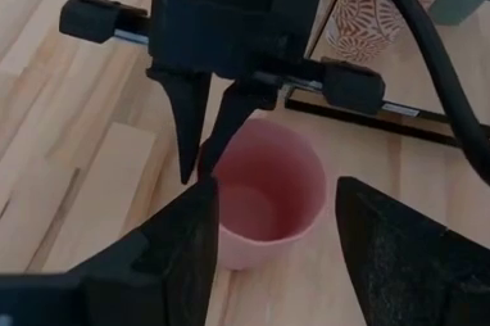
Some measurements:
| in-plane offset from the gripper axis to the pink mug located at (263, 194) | 0.3 centimeters to the right, then 11.0 centimeters down. |
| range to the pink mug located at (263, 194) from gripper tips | 22.9 centimeters. |
